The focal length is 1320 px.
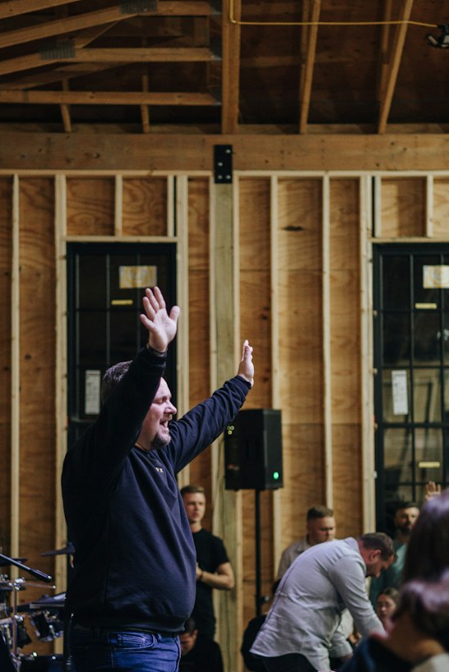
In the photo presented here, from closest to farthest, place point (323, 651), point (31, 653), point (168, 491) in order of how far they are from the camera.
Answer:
point (168, 491) < point (323, 651) < point (31, 653)

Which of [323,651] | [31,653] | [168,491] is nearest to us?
[168,491]

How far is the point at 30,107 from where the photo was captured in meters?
11.1

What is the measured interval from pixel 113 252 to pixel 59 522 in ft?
7.32

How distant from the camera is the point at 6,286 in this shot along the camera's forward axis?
416 inches

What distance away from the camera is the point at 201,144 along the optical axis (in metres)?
10.9

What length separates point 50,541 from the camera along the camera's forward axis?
10207 millimetres

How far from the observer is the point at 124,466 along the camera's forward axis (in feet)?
13.1

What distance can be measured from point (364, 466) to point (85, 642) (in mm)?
6601

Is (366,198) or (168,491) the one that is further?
(366,198)

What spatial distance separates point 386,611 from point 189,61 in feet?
17.2

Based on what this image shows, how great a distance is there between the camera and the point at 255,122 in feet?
36.8

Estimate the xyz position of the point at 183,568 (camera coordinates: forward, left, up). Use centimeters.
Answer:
(405, 13, -72)

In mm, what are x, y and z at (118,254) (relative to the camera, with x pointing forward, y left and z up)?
(10708, 859, 663)

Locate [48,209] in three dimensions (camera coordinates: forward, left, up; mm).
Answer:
(10707, 1433, 1024)

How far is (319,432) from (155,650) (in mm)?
6638

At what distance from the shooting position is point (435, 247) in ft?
35.6

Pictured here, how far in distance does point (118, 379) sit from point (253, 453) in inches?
213

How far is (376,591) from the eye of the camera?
374 inches

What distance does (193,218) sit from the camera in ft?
35.4

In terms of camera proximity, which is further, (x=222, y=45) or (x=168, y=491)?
(x=222, y=45)

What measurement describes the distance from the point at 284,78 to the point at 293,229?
1287mm

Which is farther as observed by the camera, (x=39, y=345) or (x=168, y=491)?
(x=39, y=345)
